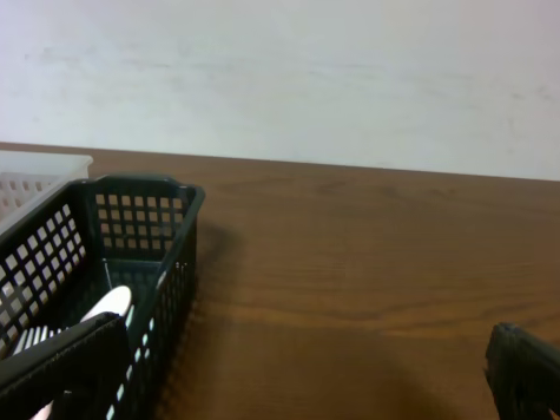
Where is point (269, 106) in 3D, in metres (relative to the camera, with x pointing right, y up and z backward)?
(-0.014, 0.151, -0.562)

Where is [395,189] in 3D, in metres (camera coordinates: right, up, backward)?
(0.168, 0.030, -0.543)

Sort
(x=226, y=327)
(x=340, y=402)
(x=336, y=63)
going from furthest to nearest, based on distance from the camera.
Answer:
(x=336, y=63) > (x=226, y=327) > (x=340, y=402)

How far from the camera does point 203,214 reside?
0.48 meters

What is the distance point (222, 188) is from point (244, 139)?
0.10m

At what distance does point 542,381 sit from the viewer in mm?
71

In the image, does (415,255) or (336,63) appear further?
(336,63)

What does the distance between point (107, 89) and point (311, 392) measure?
0.52m

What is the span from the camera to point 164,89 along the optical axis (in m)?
0.57

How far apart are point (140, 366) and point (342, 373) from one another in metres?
0.14

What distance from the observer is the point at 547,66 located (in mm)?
490

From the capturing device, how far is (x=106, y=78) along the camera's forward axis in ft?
1.87

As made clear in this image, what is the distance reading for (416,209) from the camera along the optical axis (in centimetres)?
49.7

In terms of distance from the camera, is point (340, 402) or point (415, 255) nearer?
point (340, 402)

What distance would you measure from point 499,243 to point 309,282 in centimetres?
23.9

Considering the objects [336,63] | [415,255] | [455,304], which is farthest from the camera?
[336,63]

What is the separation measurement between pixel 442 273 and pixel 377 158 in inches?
9.76

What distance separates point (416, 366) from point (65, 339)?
27.2 cm

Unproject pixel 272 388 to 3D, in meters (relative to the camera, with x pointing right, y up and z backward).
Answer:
(-0.005, -0.127, -0.273)

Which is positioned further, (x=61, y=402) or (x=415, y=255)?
(x=415, y=255)

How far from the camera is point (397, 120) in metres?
0.55

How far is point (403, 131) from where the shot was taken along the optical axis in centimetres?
55.8

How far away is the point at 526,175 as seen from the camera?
1.884 ft
